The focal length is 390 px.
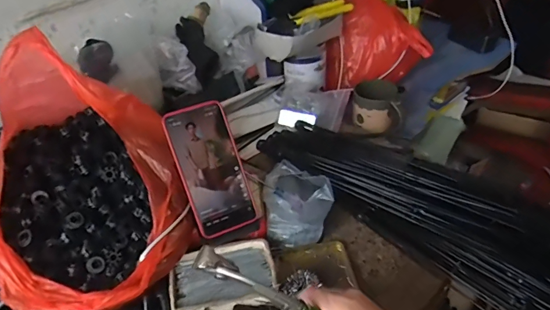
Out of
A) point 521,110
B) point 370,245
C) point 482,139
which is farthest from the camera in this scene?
point 482,139

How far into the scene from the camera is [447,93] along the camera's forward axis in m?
1.100

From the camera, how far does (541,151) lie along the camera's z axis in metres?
1.363

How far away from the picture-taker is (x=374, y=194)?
0.565 meters

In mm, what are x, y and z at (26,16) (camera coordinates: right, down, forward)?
(-384, -213, 632)

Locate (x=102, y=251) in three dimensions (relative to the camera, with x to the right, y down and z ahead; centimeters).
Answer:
(-19.7, 11.1, 44.9)

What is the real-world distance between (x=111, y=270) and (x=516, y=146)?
1453 millimetres

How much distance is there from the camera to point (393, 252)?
533 mm

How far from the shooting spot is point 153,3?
0.780 meters

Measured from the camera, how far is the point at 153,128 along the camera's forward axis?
0.525 metres

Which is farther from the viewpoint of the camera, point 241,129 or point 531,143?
point 531,143

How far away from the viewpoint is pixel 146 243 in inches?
18.32

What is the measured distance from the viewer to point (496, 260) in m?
0.478

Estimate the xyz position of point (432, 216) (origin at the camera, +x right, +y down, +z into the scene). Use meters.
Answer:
(0.214, 0.083, 0.523)

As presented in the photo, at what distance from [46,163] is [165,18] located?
43.4cm

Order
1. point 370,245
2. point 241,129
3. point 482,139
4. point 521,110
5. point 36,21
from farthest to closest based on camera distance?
point 482,139 > point 521,110 > point 241,129 > point 36,21 > point 370,245

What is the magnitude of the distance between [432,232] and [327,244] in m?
0.142

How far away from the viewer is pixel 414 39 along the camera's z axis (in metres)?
0.849

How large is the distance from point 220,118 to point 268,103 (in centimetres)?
31.0

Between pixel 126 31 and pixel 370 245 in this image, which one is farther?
pixel 126 31

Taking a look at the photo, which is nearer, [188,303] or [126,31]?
[188,303]

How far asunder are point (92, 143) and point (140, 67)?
0.666 feet

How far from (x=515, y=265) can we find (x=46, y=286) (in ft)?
1.761
